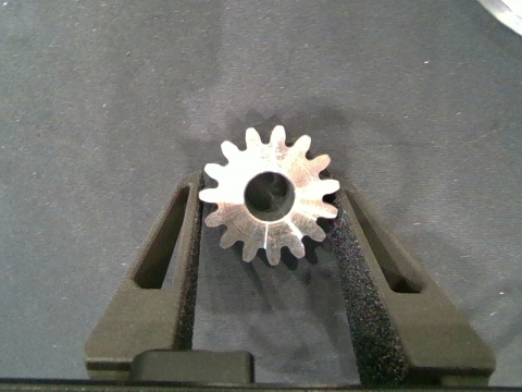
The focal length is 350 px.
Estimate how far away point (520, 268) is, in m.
0.135
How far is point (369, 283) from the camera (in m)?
0.083
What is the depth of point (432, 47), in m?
0.124
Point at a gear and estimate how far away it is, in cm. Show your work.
Location: (284, 174)
Opposite edges: (222, 148), (312, 238)
Span in pixels = sqrt((312 - 222)^2 + (238 - 148)^2) = 127 px
Actual span: about 3.8 cm
Distance = focal length * actual span / span in pixels = 350 * 3.8 / 127 = 10.5 cm
